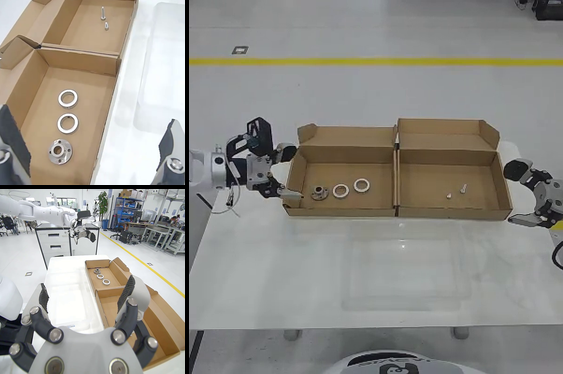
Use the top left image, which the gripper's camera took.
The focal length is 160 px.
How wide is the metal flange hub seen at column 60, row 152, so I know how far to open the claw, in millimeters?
52 millimeters or so.
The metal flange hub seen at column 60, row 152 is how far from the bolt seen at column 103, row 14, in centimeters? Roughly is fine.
They're about 45 centimeters apart.
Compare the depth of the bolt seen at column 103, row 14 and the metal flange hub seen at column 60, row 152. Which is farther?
Farther: the bolt
